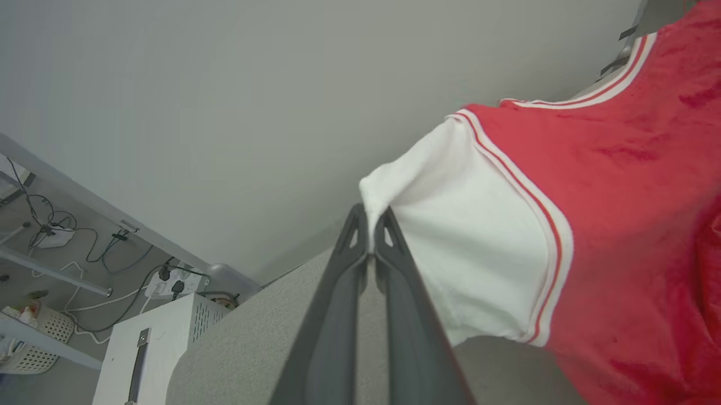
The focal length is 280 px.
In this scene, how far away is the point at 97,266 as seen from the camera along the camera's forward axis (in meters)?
1.144

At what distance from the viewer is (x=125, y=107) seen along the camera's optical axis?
35.4cm

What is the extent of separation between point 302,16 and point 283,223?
400 mm

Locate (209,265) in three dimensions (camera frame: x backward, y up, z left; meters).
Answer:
(-0.601, -0.162, 0.335)

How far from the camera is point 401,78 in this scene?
0.485 metres

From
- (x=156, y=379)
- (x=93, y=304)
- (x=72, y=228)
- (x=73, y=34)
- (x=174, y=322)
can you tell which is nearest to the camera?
(x=73, y=34)

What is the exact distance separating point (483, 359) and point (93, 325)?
4.316 feet

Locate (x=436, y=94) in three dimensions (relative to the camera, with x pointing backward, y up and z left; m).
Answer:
(-0.538, 0.193, -0.148)

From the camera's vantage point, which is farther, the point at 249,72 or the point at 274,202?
the point at 274,202

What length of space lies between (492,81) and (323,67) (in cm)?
37.1

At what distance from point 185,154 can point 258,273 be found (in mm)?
366

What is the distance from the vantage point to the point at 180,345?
612 millimetres

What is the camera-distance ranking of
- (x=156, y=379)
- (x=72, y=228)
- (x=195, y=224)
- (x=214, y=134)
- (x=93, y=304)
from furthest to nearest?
(x=72, y=228) → (x=93, y=304) → (x=156, y=379) → (x=195, y=224) → (x=214, y=134)

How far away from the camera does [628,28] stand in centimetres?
64.0

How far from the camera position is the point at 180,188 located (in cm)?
45.9

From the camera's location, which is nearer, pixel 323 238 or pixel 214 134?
pixel 214 134

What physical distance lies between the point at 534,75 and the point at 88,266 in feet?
5.909

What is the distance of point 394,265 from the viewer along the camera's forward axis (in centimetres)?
7.7

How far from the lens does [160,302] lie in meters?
0.900

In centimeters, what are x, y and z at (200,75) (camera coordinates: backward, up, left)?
(-36.6, 15.9, 21.7)

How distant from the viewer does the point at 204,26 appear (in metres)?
0.333

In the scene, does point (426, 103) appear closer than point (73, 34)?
No

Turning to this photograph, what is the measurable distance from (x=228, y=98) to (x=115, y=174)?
0.693 feet
